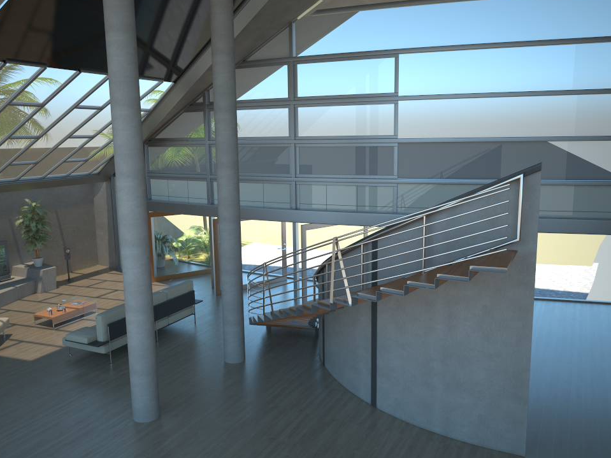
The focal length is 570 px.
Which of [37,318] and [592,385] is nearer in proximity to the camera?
[592,385]

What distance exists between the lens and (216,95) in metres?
9.35

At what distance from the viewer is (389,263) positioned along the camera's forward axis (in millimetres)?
7783

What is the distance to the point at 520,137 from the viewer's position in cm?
1146

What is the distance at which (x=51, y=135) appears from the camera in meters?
12.5

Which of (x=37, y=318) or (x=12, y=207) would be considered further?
(x=12, y=207)

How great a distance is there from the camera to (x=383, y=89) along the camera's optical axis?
12.3m

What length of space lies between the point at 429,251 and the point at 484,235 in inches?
30.0

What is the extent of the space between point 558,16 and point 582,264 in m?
8.93

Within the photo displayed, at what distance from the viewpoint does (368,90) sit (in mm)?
12379

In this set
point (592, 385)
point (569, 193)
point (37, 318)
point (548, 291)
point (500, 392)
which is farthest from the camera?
point (548, 291)

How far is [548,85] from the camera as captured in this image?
1123cm

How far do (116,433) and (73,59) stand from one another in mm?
6421

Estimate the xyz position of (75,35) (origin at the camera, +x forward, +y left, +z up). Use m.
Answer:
(9.38, 3.80, 3.19)

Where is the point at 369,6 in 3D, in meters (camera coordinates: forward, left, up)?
(12.04, -1.37, 4.73)

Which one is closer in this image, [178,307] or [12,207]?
[178,307]

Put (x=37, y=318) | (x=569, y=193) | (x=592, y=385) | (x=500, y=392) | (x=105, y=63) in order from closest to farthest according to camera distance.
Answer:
(x=500, y=392) → (x=592, y=385) → (x=105, y=63) → (x=569, y=193) → (x=37, y=318)

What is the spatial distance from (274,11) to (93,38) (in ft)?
13.0

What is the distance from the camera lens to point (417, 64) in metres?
11.9

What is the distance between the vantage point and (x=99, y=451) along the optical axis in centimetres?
728

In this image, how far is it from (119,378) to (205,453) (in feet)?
9.74

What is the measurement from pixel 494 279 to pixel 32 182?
1207 centimetres

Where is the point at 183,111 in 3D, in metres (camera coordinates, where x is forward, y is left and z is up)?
(14.83, 3.20, 3.07)
